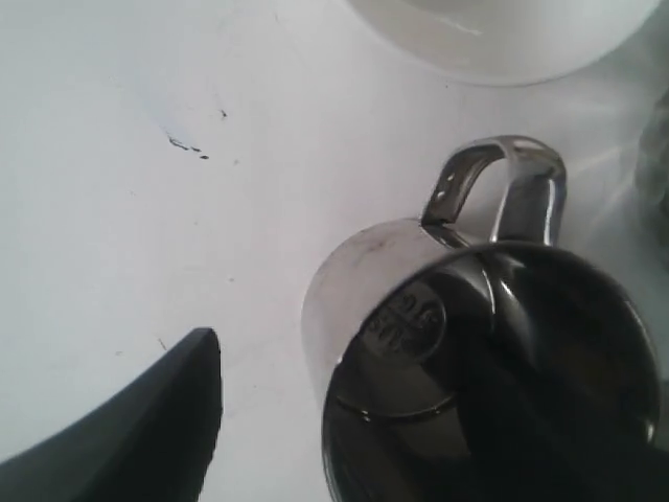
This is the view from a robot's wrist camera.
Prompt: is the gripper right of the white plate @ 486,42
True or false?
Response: False.

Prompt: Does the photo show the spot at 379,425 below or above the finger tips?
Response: Below.

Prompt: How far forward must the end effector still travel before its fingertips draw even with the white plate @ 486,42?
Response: About 0.105 meters.

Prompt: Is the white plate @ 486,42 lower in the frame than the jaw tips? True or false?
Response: False.

